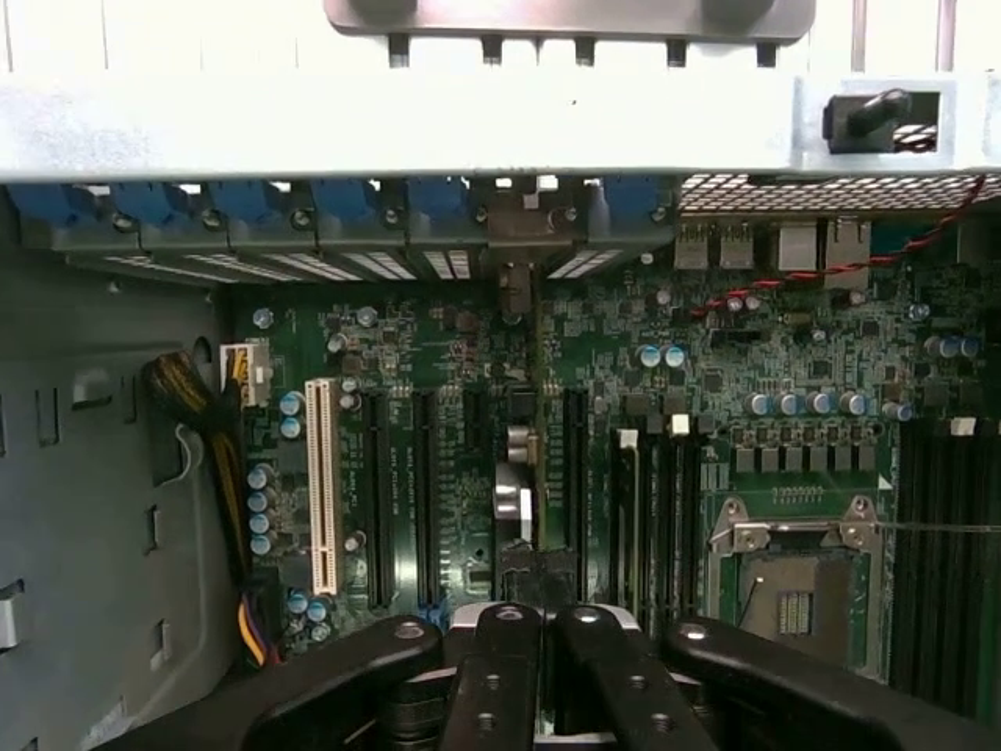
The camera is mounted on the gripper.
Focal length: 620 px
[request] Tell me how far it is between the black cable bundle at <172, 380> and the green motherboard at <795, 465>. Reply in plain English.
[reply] Straight-line distance, the black cable bundle at <172, 380> to the green motherboard at <795, 465>: 0.232 m.
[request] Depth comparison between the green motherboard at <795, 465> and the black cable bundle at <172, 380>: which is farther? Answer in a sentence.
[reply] Between the green motherboard at <795, 465> and the black cable bundle at <172, 380>, the one lying at greater depth is the green motherboard.
